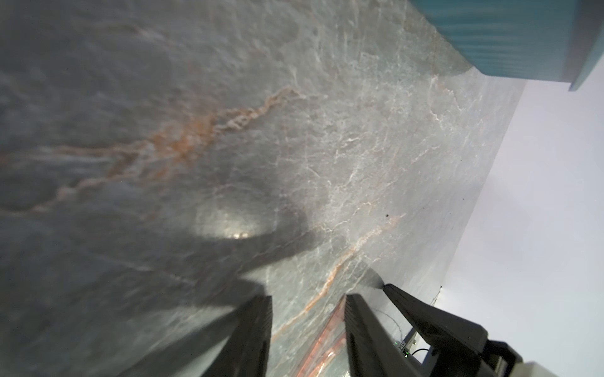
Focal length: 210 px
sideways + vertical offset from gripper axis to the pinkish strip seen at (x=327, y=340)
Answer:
The gripper should go 0.017 metres to the right and 0.082 metres down.
